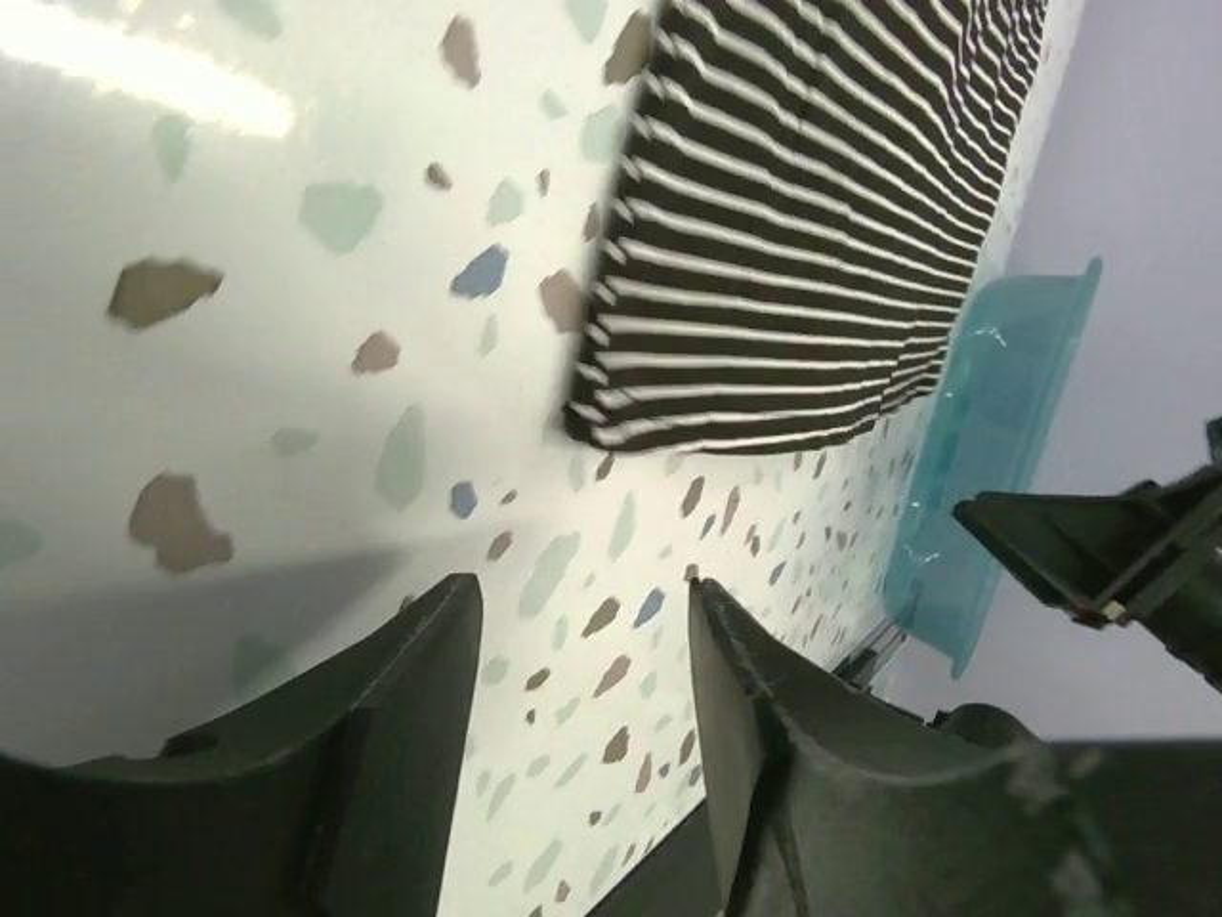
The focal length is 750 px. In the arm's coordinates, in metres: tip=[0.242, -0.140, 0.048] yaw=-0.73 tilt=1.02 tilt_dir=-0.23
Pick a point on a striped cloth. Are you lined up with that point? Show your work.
Striped cloth: at (812, 170)
Spot straight below the gripper: (454, 535)
Offset right in the picture: about 0.166 m
Offset up in the picture: about 0.072 m
Picture right, in the arm's axes = (cos(yaw), sin(yaw)) = (cos(-0.73), sin(-0.73)) = (0.745, -0.667)
Picture up, in the arm's axes = (-sin(yaw), cos(yaw)) = (0.667, 0.745)
Move = offset right * picture right + offset up * picture up = 0.166 * (0.745, -0.667) + 0.072 * (0.667, 0.745) = (0.172, -0.057) m
New position = tip + move = (0.242, -0.140) + (0.172, -0.057) = (0.414, -0.197) m
Length of the move = sqrt(0.172^2 + (-0.057)^2) = 0.181 m
Lined up (within 0.02 m)? 0.181 >= 0.02, so no
